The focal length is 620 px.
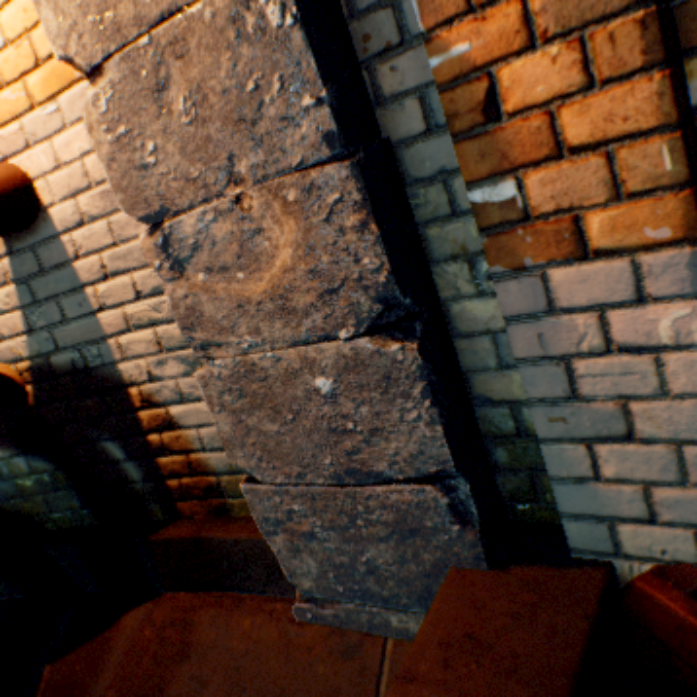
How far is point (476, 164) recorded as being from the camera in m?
1.18

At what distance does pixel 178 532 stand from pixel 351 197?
1440 millimetres

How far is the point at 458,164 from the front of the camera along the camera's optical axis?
4.31 feet

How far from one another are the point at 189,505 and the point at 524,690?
1358 mm

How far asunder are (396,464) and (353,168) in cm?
69

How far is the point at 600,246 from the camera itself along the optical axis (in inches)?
44.6

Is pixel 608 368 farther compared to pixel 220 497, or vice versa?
pixel 220 497

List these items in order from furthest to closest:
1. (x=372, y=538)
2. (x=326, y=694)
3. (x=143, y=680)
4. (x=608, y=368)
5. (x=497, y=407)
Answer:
(x=143, y=680) → (x=326, y=694) → (x=372, y=538) → (x=497, y=407) → (x=608, y=368)

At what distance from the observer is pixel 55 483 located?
2415 millimetres

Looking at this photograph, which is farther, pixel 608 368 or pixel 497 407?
pixel 497 407

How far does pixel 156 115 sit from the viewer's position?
1.38 m

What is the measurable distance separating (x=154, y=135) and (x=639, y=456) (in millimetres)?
1241

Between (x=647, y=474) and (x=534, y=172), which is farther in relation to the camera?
(x=647, y=474)

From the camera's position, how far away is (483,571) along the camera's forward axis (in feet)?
4.91

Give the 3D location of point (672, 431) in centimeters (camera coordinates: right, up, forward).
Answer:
(59, -15, 121)

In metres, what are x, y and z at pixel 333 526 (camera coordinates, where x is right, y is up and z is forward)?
(-0.05, -0.47, 1.67)

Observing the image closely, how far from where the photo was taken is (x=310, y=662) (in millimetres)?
1816

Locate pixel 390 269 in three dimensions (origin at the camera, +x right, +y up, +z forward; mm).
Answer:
(80, 164, 1281)

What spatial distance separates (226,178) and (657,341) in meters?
0.92

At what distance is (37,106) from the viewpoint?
1.76 metres

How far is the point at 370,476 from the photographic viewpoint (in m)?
1.54

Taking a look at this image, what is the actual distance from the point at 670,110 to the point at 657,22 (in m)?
0.13

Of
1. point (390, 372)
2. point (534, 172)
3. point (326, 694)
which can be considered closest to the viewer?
point (534, 172)
